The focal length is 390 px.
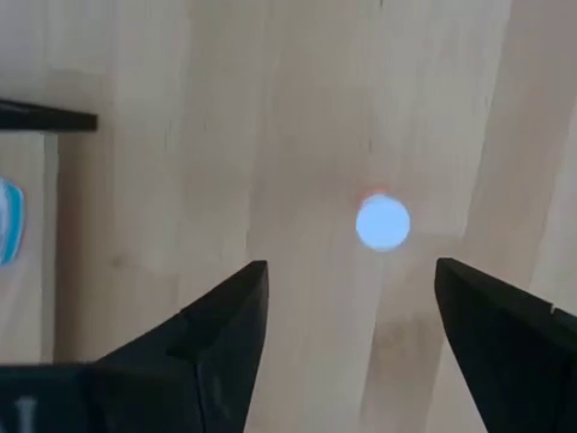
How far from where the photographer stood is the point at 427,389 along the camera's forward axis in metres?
0.269

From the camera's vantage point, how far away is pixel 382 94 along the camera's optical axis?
0.773 feet

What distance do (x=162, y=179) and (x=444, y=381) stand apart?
0.782 ft

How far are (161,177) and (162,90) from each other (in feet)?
0.184

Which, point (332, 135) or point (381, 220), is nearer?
point (381, 220)

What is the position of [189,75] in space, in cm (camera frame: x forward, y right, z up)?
(25.2, -6.2, 9.0)

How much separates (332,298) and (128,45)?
212 millimetres

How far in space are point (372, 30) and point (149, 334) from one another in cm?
22.0

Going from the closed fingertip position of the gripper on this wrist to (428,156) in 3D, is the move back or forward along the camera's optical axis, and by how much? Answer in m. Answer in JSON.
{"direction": "forward", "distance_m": 0.130}

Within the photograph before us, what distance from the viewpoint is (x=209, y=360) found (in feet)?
0.219

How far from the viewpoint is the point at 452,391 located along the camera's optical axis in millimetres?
266

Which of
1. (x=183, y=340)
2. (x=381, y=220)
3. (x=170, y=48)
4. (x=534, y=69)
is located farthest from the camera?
(x=170, y=48)

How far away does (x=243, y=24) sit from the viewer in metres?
0.241

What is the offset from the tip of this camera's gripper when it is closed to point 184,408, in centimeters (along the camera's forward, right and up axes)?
(-5.0, -3.3, -1.0)

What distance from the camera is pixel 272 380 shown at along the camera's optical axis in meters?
0.286

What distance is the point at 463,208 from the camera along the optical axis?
0.241 metres

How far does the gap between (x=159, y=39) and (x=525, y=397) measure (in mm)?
264

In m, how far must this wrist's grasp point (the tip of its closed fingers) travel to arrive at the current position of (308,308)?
0.169

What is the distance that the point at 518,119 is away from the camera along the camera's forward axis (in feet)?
0.740

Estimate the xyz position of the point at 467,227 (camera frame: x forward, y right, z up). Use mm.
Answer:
(243, 114, -7)

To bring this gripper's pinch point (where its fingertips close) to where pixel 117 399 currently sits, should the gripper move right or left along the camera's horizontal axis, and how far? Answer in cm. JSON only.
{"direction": "left", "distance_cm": 3.6}

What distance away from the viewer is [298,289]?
269 millimetres

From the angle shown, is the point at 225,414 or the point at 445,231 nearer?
the point at 225,414

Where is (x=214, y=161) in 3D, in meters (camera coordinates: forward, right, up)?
(0.261, -0.048, 0.036)

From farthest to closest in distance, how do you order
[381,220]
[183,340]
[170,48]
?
1. [170,48]
2. [381,220]
3. [183,340]

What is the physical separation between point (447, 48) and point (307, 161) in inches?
4.24

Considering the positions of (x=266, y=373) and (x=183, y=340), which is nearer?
(x=183, y=340)
